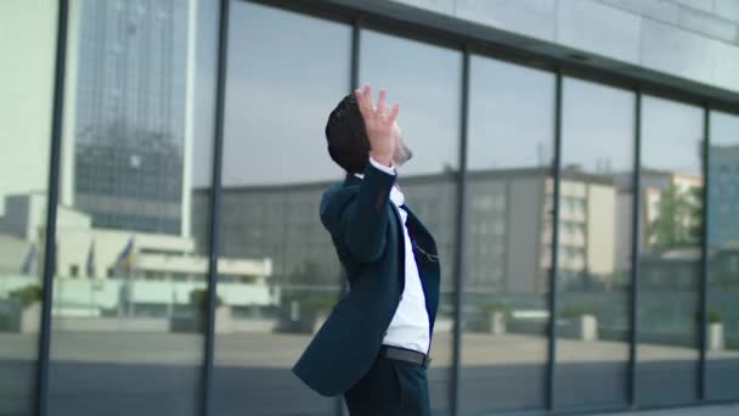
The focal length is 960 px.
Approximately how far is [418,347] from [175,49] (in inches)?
176

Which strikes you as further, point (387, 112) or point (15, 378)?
point (15, 378)

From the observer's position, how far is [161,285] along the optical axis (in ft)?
20.9

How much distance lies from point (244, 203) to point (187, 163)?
512 mm

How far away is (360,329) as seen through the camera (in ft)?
7.92

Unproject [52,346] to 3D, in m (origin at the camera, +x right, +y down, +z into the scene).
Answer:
(-1.95, 0.85, 5.88)

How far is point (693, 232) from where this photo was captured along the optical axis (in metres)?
10.2

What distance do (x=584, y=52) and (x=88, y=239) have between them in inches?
179

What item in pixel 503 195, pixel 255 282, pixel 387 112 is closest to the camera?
pixel 387 112

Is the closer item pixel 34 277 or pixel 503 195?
pixel 34 277

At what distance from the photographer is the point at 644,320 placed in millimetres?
9562

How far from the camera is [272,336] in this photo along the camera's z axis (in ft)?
22.6

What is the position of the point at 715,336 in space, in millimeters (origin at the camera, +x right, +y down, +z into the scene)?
(3720, 1380, 10281)

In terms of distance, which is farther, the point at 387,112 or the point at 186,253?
the point at 186,253

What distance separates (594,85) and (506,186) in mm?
1553

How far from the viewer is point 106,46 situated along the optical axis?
617 cm

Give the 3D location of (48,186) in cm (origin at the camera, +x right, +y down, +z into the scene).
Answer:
(-199, -13, 592)

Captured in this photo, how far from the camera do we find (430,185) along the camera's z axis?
7918mm

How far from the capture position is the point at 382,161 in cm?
229

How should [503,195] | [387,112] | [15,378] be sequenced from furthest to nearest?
[503,195]
[15,378]
[387,112]

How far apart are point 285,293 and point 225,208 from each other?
804 millimetres

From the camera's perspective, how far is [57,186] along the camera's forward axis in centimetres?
594

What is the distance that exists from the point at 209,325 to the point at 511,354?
9.96 feet
